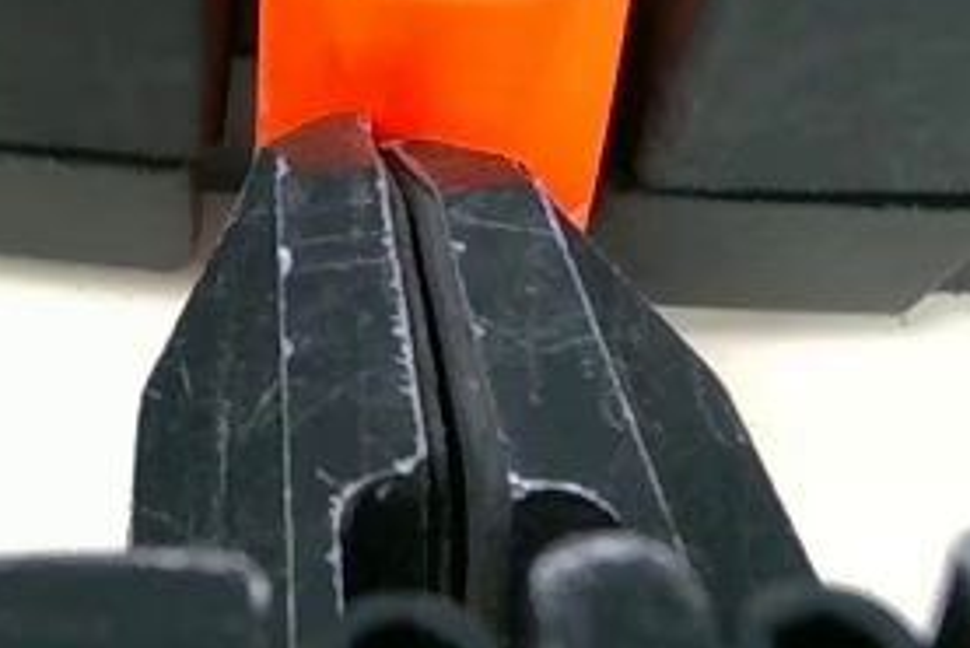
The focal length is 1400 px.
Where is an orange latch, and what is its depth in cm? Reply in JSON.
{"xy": [439, 40], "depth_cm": 9.6}
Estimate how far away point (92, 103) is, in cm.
11.7
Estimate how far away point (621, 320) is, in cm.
7.3
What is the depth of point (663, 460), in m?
0.064
